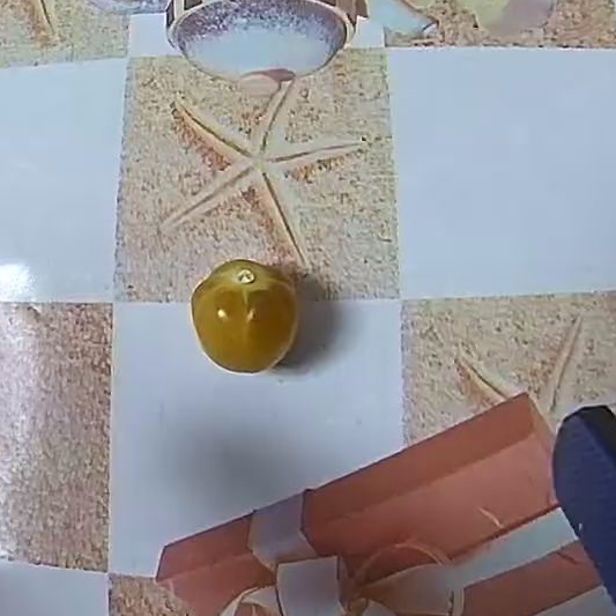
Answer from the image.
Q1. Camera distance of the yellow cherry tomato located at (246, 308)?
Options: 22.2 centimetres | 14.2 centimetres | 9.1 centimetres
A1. 14.2 centimetres

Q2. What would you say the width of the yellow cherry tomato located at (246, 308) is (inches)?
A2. 0.9 inches

